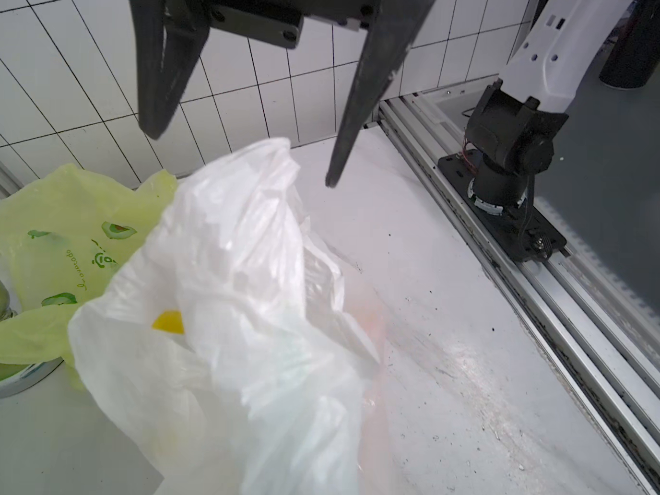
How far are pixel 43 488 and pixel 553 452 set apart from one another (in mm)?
464

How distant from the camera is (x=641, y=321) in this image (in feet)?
1.228

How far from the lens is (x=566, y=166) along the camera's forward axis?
20.39 inches

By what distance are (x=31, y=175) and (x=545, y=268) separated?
81.5cm

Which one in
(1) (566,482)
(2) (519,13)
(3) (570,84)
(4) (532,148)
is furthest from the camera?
(2) (519,13)

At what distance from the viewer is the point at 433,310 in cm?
38.9

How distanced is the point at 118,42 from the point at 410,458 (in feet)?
2.006

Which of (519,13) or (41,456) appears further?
(519,13)

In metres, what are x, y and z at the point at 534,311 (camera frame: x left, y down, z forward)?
(-0.224, 0.065, 0.389)

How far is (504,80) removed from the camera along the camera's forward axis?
36.9cm

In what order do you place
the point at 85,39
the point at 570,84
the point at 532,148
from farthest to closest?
the point at 85,39
the point at 532,148
the point at 570,84

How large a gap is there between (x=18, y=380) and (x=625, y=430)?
61.4cm

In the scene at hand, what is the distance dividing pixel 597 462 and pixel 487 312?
0.142 m

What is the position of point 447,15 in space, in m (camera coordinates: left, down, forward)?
(-0.199, -0.378, 0.568)

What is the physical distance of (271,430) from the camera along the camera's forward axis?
6.2cm

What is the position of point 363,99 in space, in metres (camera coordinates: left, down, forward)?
(-0.013, -0.055, 0.129)

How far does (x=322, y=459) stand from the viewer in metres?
0.071

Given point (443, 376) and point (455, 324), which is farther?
point (455, 324)

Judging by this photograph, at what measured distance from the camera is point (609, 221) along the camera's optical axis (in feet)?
1.498

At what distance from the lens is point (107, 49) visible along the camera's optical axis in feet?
1.432

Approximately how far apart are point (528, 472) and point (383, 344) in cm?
15.0

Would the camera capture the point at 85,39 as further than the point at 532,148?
Yes

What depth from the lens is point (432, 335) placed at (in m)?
0.372
